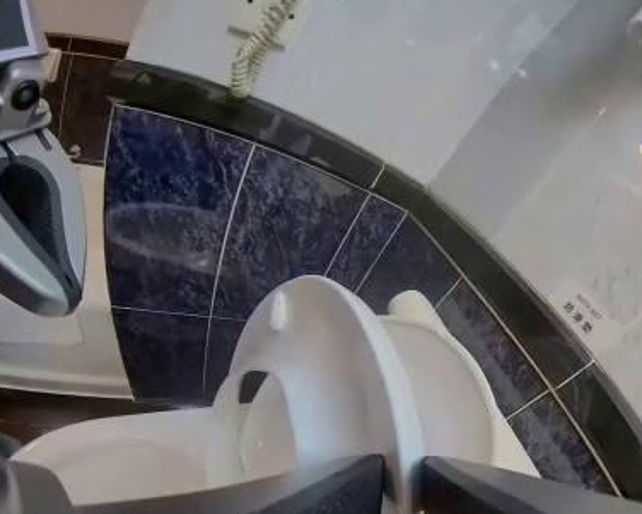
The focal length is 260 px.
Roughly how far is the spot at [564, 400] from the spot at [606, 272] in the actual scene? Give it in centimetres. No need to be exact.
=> 17 cm
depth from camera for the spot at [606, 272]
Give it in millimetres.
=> 187 mm
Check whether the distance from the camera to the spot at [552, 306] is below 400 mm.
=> yes
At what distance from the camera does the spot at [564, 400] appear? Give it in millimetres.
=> 183 mm
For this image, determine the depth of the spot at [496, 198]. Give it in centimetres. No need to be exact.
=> 37 cm
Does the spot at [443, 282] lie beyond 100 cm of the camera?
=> no
